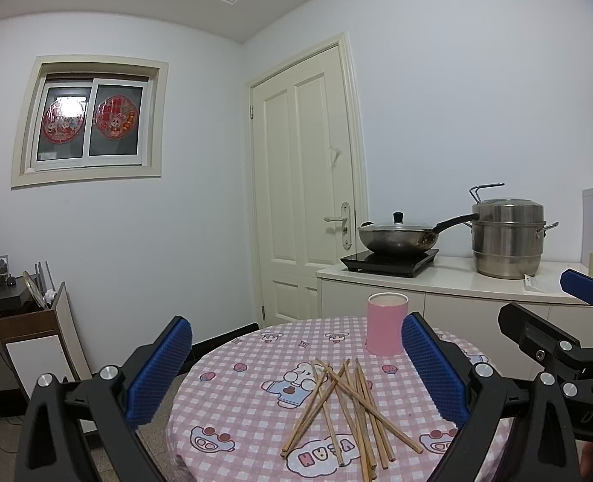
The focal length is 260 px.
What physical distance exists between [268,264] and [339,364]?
145.0 centimetres

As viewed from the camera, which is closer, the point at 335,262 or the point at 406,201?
the point at 406,201

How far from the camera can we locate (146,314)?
55.74 inches

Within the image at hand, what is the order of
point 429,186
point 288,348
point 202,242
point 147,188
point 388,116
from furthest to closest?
point 202,242 → point 147,188 → point 388,116 → point 429,186 → point 288,348

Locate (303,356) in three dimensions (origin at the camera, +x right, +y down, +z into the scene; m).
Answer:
(0.013, 0.224, 0.481)

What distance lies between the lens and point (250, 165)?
6.178 ft

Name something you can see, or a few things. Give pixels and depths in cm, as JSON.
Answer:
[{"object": "pink checked cloth", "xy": [235, 431], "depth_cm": 27.7}, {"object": "door", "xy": [308, 183], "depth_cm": 153.1}, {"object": "pink cup", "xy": [385, 330], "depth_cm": 44.6}]

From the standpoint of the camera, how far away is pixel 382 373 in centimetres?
39.4

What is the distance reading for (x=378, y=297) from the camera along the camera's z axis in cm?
50.6

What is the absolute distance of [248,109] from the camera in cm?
183.1

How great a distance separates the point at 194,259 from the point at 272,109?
115.4 cm

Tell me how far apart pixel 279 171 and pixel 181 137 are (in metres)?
0.715

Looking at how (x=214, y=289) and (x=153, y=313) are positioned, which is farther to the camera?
(x=214, y=289)

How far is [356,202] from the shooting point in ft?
4.312

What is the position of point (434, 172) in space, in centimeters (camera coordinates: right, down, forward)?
(60.8, -30.2, 102.6)

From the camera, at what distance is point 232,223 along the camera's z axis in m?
1.882

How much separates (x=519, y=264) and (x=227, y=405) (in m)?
0.814

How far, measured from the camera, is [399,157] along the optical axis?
1131 mm
